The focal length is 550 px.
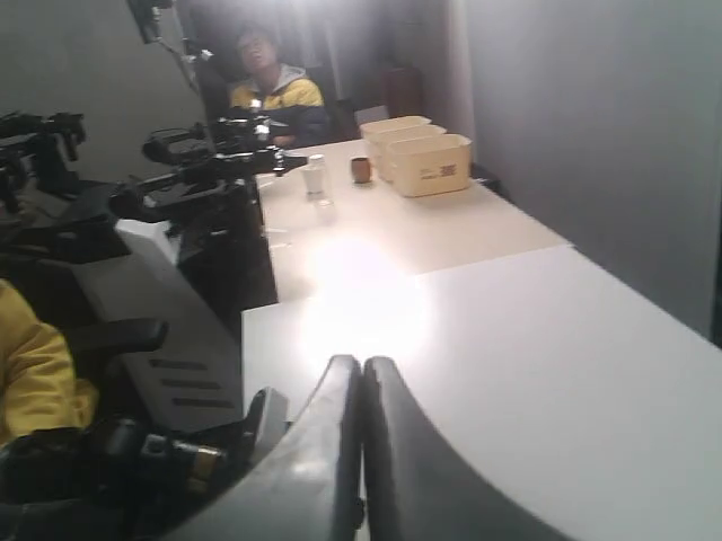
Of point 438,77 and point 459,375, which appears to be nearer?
point 459,375

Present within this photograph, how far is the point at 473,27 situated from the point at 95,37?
1.412m

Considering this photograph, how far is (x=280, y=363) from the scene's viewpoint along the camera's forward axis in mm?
1030

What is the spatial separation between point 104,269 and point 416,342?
86.0 centimetres

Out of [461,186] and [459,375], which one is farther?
[461,186]

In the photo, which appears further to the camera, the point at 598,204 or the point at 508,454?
the point at 598,204

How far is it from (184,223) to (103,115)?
93.4cm

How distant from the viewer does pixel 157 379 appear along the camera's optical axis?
63.98 inches

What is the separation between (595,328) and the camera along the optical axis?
39.21 inches

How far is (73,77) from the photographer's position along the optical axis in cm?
200.5

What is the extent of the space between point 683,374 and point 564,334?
0.192 meters

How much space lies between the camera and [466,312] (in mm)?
1101

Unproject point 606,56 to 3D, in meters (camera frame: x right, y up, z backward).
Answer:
(0.673, 0.518, -1.533)

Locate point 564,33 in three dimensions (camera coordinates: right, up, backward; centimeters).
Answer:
(61.1, 63.7, -167.5)

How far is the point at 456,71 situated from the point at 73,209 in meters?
1.737

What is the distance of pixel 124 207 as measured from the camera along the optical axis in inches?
52.02

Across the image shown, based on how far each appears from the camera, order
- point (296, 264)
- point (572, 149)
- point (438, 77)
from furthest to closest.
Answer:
point (438, 77) > point (572, 149) > point (296, 264)

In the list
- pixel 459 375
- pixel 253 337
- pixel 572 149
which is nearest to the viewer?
pixel 459 375

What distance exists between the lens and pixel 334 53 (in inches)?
115.17

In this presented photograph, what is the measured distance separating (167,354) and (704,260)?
1437 millimetres

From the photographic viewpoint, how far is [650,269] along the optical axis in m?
1.570

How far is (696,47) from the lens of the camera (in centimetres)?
125.9

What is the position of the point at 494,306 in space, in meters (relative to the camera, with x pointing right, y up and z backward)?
(0.269, -0.120, -1.113)
